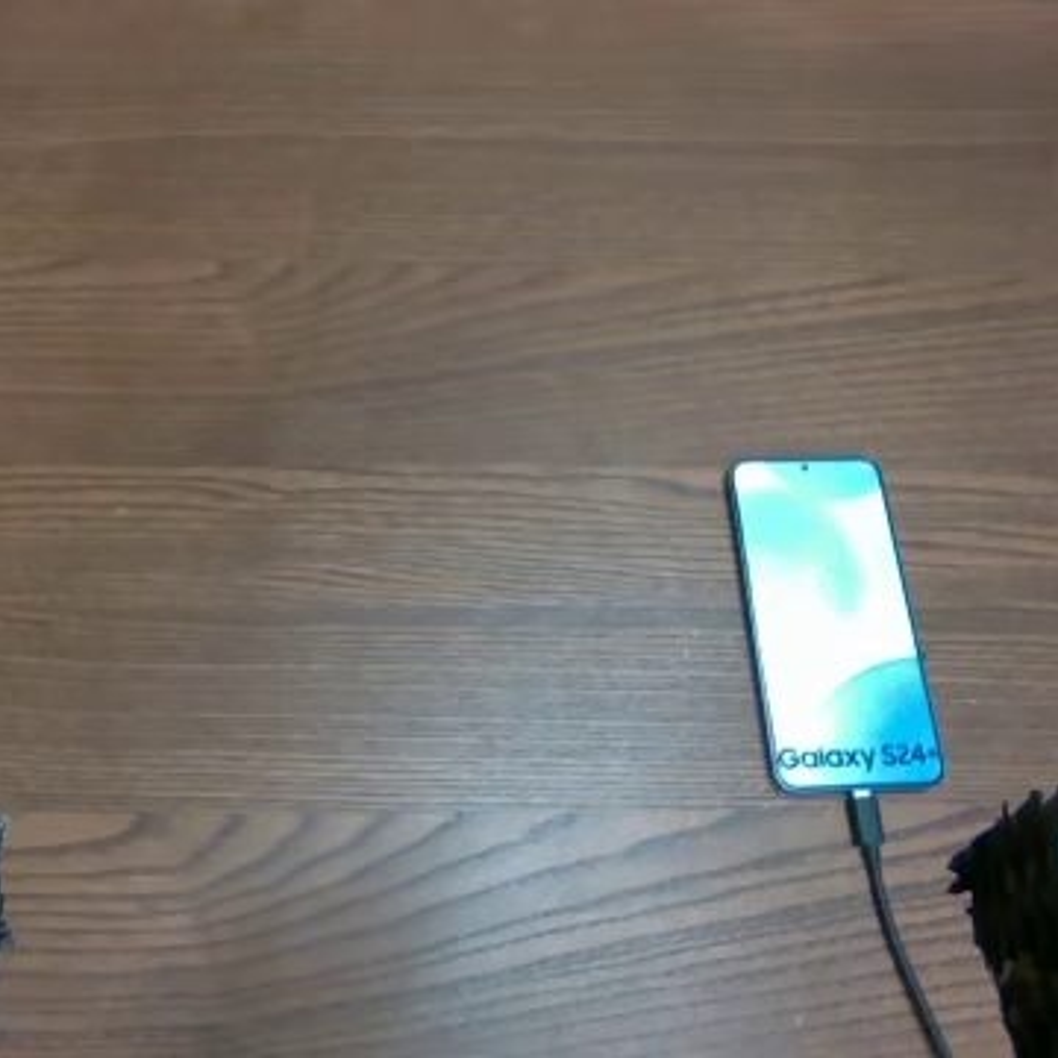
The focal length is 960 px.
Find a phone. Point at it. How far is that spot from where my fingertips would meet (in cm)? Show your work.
Where the fingertips would meet: pixel (451, 869), depth ~ 9.5 cm
Phone: pixel (853, 739), depth ~ 41.9 cm
Forward = object depth - fingertip depth = 41.9 - 9.5 = 32.4 cm
Right of the fingertips ~ 17.4 cm
Down from the fingertips ~ 5.8 cm
Straight-line distance = sqrt(forward**2 + right**2 + down**2) = sqrt(32.4**2 + 17.4**2 + 5.8**2) = 37.2 cm
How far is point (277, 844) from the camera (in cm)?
40.1
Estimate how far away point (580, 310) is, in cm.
50.9
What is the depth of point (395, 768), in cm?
41.4
